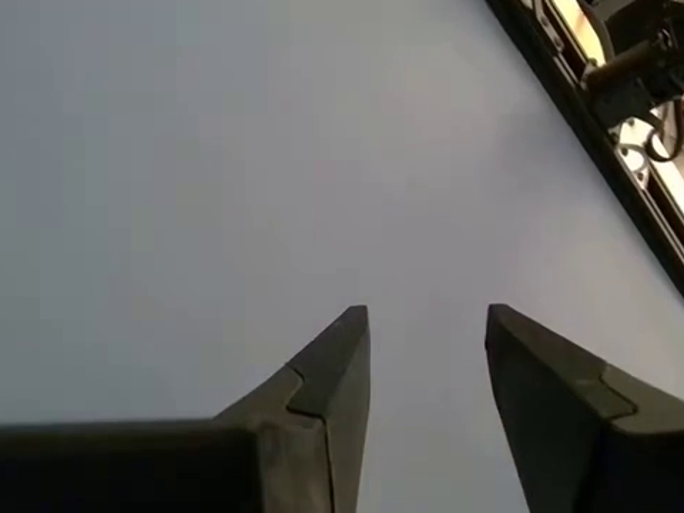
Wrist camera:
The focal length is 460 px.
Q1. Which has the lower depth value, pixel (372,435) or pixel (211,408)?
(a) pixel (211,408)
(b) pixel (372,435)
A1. a

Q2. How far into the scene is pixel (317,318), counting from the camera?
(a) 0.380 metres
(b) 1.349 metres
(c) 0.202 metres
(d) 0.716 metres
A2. c

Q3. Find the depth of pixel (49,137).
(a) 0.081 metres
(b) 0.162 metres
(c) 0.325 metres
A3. b

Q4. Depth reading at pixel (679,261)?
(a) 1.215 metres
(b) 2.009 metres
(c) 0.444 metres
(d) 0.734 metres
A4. c

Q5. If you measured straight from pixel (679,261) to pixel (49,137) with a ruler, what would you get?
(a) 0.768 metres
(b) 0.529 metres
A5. b

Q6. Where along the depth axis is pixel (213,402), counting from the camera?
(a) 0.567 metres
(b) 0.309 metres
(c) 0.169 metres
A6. c

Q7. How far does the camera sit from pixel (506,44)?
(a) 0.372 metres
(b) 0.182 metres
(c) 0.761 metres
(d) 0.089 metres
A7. a

